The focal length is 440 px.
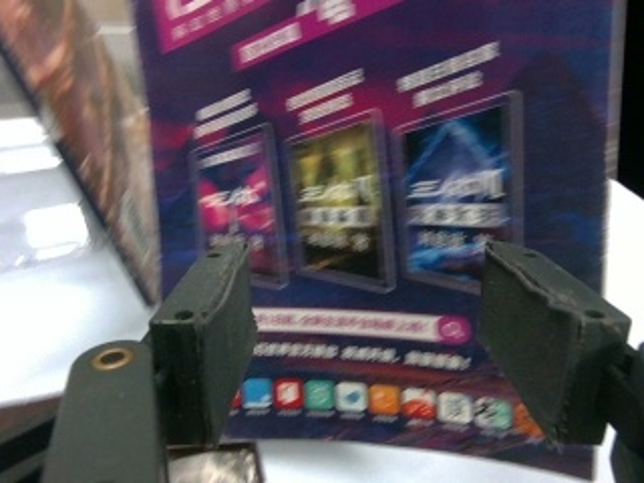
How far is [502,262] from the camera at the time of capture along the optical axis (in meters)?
0.09

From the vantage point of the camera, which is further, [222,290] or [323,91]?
[323,91]

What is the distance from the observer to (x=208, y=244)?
0.650ft

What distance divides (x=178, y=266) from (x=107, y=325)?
0.08 metres

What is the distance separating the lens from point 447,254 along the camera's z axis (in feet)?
0.52

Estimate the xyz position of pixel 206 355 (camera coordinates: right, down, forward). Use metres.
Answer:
(-0.018, 0.018, 0.070)

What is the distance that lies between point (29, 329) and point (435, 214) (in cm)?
22.1

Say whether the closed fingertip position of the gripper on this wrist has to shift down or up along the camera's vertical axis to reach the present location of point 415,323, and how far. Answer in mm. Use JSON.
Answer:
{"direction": "down", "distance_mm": 24}

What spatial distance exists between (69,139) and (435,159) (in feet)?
0.47

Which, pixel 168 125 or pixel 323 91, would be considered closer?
pixel 323 91

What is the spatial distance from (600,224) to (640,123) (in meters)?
1.16

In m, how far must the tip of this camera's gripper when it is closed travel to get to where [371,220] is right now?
0.06

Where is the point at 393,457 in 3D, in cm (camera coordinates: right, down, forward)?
(3.7, 11.2, 22.4)

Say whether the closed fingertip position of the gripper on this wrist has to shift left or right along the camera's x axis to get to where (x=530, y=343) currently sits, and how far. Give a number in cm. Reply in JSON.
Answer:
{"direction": "right", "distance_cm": 2.7}

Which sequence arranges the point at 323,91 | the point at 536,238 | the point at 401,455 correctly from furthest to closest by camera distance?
the point at 401,455, the point at 323,91, the point at 536,238

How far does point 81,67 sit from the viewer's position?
0.20 m

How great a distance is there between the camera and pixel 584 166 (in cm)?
13.7

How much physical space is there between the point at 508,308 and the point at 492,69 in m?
0.09

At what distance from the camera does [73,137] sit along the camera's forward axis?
0.18 metres

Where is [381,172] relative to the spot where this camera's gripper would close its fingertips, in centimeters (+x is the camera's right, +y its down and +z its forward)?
(1.0, -3.4, 5.0)

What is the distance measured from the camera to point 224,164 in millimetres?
189

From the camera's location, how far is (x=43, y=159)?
0.34 m

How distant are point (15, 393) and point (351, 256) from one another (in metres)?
0.18

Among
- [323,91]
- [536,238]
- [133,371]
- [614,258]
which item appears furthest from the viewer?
[614,258]

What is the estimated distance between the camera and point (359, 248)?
17.2cm

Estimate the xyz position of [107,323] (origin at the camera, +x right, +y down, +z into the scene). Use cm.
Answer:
(-12.1, 4.6, 24.7)

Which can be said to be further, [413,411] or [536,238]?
[413,411]
